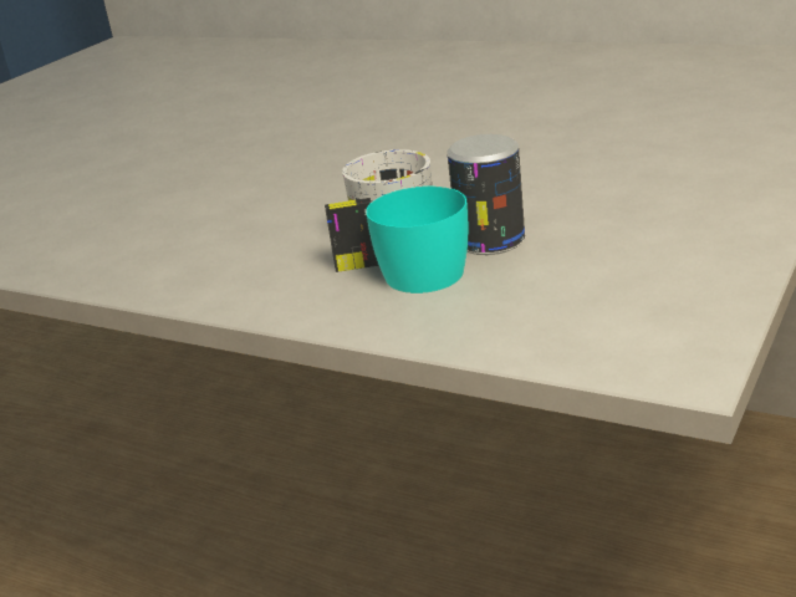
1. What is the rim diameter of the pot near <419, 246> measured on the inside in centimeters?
About 9.8 cm
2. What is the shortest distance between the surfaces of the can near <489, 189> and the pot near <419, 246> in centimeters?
About 0.9 cm
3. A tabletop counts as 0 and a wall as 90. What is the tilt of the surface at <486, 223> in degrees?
About 90 degrees
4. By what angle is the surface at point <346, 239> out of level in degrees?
About 90 degrees
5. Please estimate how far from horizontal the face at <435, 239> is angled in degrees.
About 87 degrees
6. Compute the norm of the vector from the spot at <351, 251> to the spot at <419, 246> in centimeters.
About 11.4 cm
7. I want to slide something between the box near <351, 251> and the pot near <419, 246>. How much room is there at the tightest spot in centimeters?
About 0.7 cm
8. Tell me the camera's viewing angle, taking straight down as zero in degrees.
About 62 degrees
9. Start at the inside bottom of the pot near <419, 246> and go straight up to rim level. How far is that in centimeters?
About 7.1 cm
